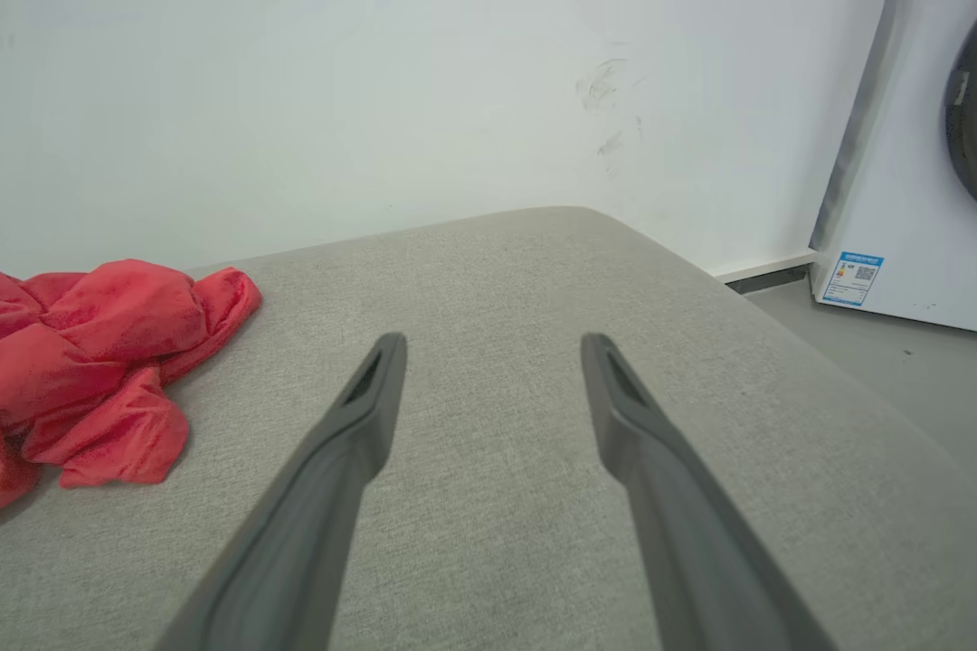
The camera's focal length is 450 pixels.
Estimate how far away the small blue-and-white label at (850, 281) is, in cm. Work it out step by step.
Real size ≈ 9.8 cm
Edge pixels: (841, 303), (863, 255)
Apparent size = √((863 - 841)² + (303 - 255)²) = 53 px
Depth = focal length × real size / apparent size = 450 × 9.8 / 53 = 83.2 cm
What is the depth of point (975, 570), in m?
0.193
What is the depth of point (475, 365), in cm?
29.2
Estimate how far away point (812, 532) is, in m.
0.204
